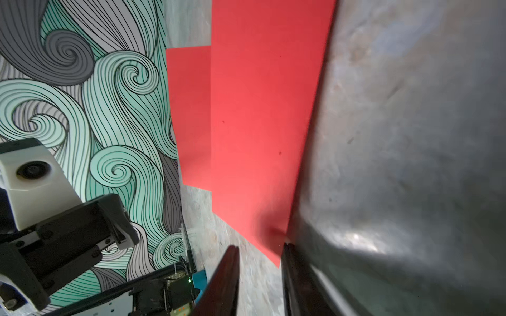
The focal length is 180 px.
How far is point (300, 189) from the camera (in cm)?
8.0
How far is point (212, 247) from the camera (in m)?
0.27
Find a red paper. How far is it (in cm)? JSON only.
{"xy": [188, 62], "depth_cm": 13.6}
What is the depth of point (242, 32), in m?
0.09
